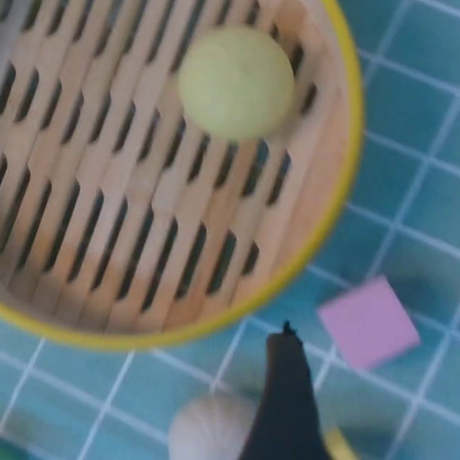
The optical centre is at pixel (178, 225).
(1) Assuming the axes x right, y down, z forward, what is the location of the yellow-green bun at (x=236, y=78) in m relative to the camera?
Solution: (0.027, -0.067, 0.297)
